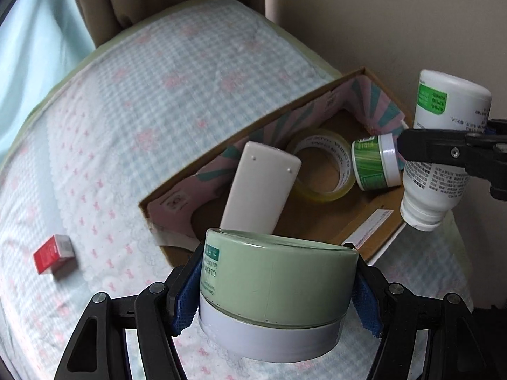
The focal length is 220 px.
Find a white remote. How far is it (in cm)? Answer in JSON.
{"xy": [266, 171], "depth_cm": 20.4}
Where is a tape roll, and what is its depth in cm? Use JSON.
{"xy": [323, 139], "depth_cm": 28.1}
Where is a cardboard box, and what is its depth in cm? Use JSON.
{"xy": [317, 172], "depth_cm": 29.9}
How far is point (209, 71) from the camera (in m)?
0.327
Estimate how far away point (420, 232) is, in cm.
28.7
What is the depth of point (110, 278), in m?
0.237
